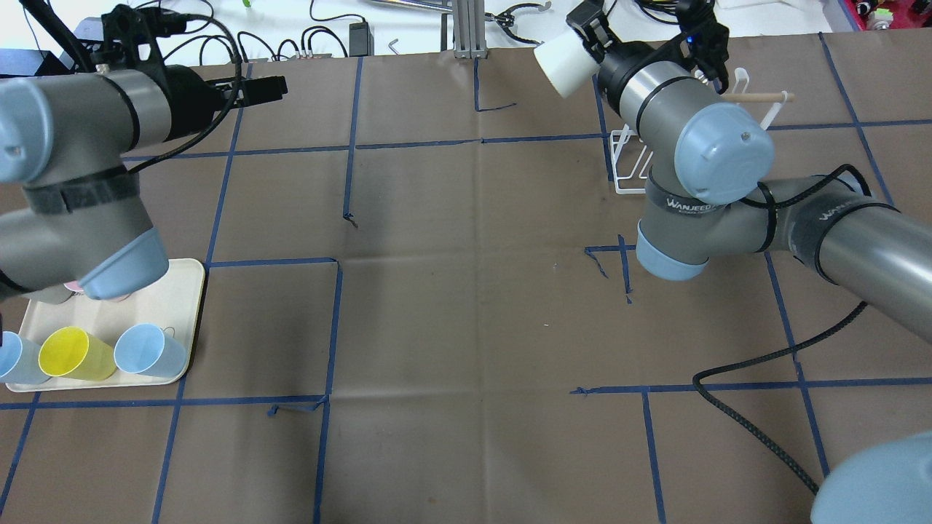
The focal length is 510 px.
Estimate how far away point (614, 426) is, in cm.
75.6
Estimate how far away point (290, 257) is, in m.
0.904
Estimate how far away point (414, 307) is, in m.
0.852
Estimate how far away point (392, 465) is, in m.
0.749
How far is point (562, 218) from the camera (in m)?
0.906
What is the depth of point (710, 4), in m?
0.500
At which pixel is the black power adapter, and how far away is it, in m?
(361, 40), 1.205 m
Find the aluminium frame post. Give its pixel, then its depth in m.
(468, 15), 0.970 m
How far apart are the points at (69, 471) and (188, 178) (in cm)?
53.1
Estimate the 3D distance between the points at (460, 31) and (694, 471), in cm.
87.4
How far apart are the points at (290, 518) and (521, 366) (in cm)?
40.1
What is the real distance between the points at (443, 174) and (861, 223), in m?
0.663
